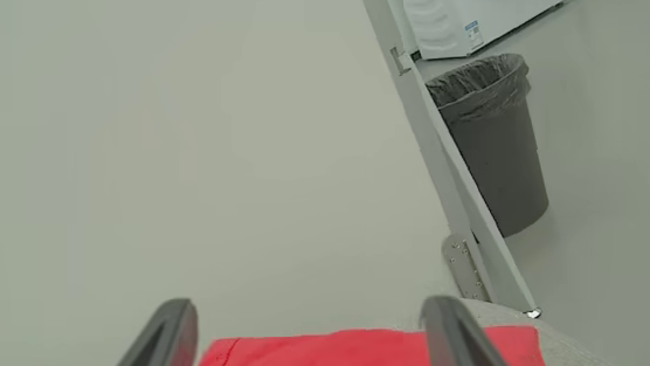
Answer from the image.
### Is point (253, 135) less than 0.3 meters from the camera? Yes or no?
No.

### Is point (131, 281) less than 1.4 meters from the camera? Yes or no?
Yes.

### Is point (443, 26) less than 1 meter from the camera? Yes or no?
No.

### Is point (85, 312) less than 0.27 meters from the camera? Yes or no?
No.

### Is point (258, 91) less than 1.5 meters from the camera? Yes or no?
Yes.

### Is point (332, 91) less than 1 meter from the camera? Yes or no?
Yes.

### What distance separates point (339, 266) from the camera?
Around 0.746 meters.

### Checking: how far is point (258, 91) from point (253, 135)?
Around 0.048 meters.

